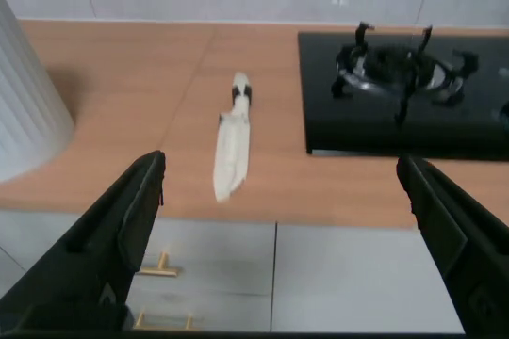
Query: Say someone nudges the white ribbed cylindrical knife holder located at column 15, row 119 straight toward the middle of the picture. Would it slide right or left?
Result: right
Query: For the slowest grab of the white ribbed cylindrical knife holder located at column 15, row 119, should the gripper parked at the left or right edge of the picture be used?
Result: right
